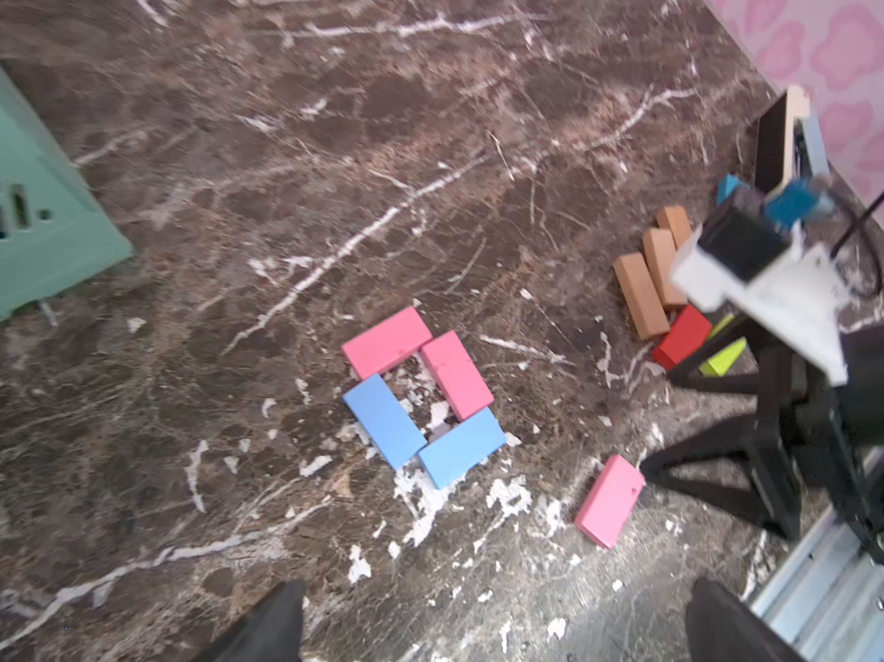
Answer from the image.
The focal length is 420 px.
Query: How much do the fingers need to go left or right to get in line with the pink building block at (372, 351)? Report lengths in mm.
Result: About 90 mm to the left, I think.
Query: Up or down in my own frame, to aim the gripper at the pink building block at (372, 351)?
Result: The gripper should go down.
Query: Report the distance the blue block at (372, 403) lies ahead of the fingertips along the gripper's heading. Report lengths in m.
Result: 0.186 m along the approach axis.
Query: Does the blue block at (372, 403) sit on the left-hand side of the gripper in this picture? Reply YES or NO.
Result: YES.
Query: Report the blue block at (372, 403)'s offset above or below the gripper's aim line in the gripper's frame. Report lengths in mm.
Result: Move 64 mm down.
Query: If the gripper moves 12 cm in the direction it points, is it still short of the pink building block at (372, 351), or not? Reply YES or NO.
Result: YES.
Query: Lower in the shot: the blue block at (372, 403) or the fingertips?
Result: The fingertips are lower in the shot.
